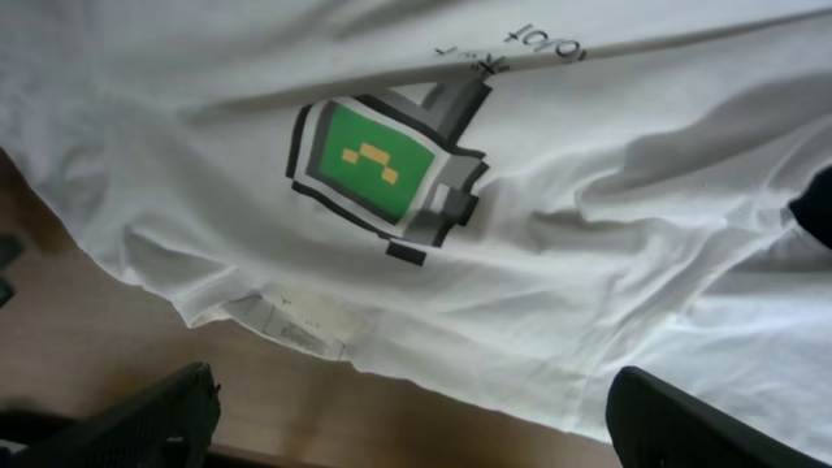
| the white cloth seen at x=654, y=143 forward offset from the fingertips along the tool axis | 0.146 m |
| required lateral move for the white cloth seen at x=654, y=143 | right |
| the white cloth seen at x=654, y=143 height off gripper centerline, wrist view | up by 0.023 m |
